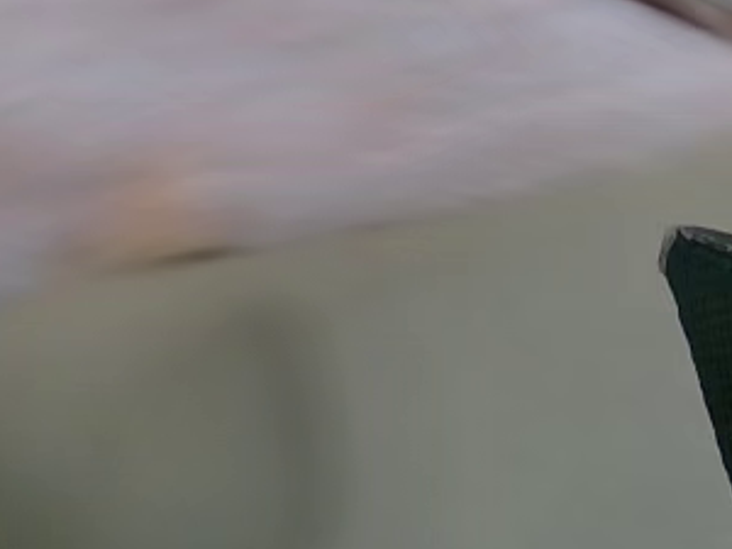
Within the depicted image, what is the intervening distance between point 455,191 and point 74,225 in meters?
0.063

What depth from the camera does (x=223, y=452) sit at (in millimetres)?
125

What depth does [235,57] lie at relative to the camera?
158 mm

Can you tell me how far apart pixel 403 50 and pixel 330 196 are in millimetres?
38

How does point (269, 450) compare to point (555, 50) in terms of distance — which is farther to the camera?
point (555, 50)

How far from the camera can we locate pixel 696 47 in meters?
0.201

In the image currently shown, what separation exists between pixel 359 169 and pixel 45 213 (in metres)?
0.051

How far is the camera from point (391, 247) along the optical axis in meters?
0.151

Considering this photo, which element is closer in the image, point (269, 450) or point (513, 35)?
point (269, 450)

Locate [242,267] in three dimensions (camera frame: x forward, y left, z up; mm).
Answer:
(141, 18, 1)

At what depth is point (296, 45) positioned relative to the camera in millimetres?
165

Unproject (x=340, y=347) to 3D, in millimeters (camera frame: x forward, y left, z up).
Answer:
(141, 4, -10)

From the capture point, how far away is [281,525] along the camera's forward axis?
0.404 ft

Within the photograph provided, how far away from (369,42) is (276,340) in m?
0.063

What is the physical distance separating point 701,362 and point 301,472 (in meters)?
0.053

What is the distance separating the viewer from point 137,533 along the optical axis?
4.44 inches

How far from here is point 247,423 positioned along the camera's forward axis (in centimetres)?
12.9

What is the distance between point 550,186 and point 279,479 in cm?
7.3

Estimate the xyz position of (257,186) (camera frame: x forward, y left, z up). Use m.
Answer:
(0.148, 0.017, 0.014)

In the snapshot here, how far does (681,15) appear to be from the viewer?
8.04 inches
